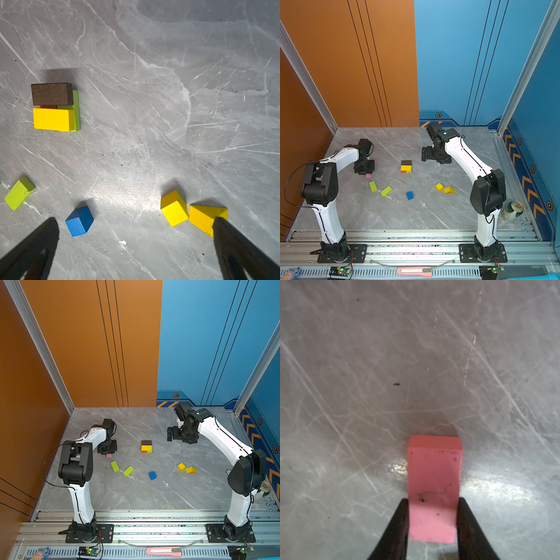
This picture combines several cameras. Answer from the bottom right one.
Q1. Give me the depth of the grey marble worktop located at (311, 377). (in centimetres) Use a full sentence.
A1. Measured from the camera, the grey marble worktop located at (311, 377) is 9.3 cm away.

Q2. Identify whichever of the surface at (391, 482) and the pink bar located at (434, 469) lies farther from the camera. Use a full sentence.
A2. For the surface at (391, 482) versus the pink bar located at (434, 469), the deeper object is the surface at (391, 482).

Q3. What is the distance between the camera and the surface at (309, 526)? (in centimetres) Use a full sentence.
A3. From the viewpoint of this photo, the surface at (309, 526) is 12.9 cm away.

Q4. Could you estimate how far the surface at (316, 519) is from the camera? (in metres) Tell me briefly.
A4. The depth of the surface at (316, 519) is 0.126 m.

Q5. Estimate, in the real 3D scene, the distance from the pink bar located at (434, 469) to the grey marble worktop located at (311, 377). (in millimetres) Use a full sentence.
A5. Taking depth into account, the pink bar located at (434, 469) and the grey marble worktop located at (311, 377) are 83 mm apart.

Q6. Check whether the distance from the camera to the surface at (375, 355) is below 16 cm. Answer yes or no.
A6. Yes

